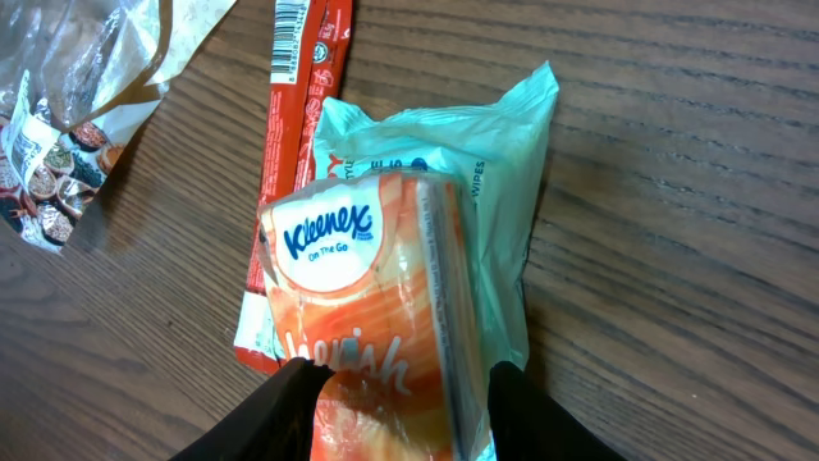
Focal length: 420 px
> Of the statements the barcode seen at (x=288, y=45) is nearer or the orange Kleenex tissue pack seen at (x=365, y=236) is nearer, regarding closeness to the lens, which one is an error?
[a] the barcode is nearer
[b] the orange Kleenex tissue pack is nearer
[a] the barcode is nearer
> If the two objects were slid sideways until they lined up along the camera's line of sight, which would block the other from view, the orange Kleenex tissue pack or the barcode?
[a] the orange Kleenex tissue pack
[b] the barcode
[a] the orange Kleenex tissue pack
